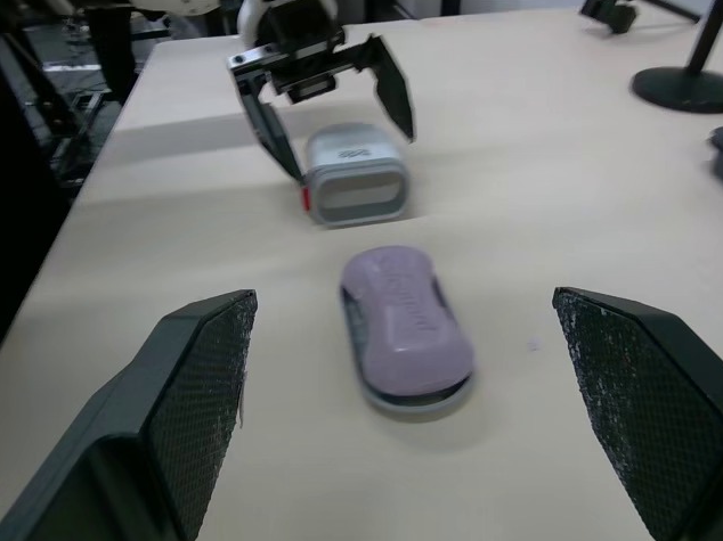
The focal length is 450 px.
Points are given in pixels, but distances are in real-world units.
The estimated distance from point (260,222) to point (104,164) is 18.6 centimetres.
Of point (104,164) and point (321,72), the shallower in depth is point (321,72).
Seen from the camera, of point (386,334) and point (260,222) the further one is point (260,222).
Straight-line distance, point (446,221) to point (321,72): 13.1 centimetres.
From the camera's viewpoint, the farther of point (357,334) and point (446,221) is point (446,221).
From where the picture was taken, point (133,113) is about 47.0 centimetres away.
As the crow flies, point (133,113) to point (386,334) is 42.1 centimetres.
